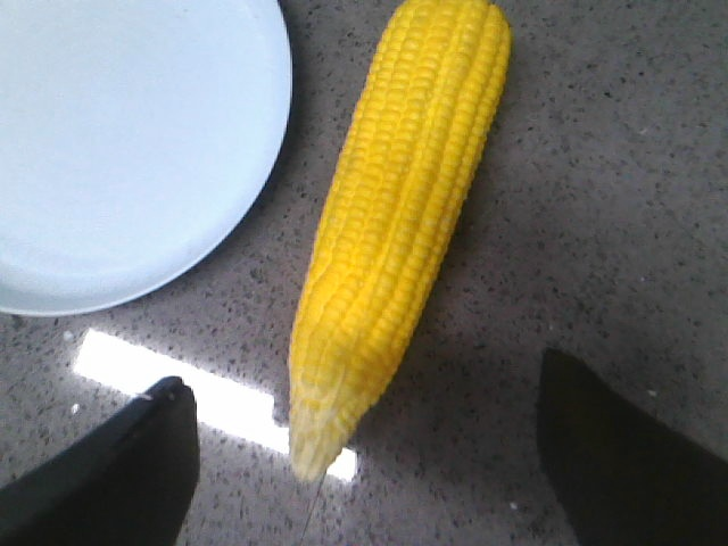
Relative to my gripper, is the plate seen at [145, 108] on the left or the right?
left
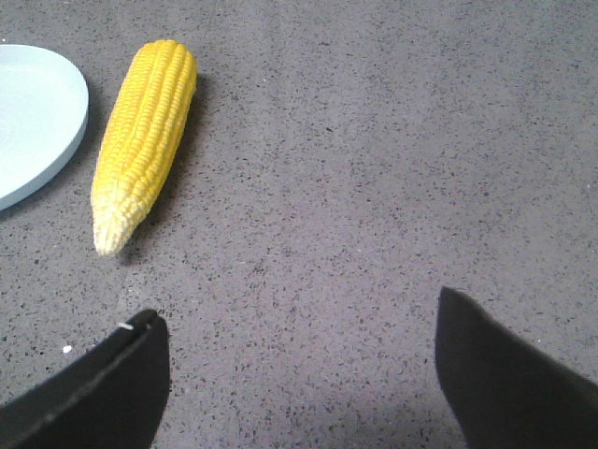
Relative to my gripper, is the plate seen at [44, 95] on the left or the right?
left
